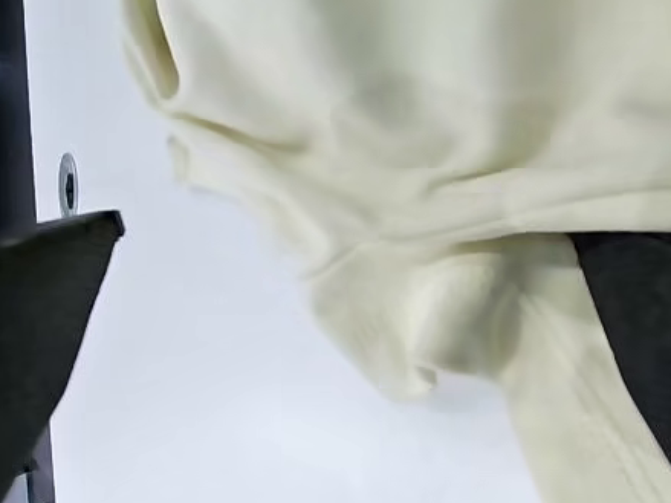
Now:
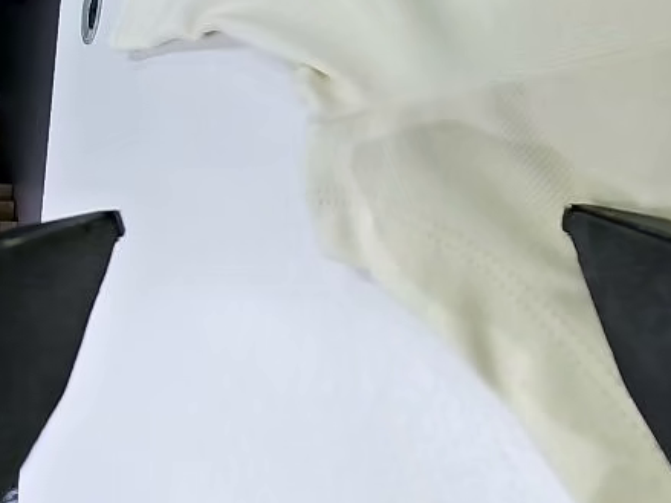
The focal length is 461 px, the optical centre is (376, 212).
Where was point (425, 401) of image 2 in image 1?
out of view
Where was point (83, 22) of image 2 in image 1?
[61, 201]
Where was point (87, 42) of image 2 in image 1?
hidden
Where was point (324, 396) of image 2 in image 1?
out of view
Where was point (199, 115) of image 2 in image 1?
[204, 299]
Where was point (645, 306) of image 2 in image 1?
on the gripper
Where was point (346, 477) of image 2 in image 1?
out of view
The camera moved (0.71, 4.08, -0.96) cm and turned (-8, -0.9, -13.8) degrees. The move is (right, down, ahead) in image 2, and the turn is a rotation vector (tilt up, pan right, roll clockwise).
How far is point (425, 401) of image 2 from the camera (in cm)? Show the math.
Same point in image 1: out of view, so can't triangulate
Depth by eye ~ 13.2 cm
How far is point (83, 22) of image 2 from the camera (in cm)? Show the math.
Same point in image 1: (61, 201)
Lens distortion: small
Corrected for the turn = (61, 201) rotated by (8, 0.9, 13.8) degrees = (83, 61)
Shift in y = 61 - 22 = 39 px
Pixels from centre = 61 - 212 = -151 px
Depth = (focal length * move down - pixels from centre * move ahead) / shift = (461 * 4.08 - (-151) * (-0.96)) / 39 = (1880.88 - 144.96) / 39 = 1735.92 / 39 = 44.5 cm
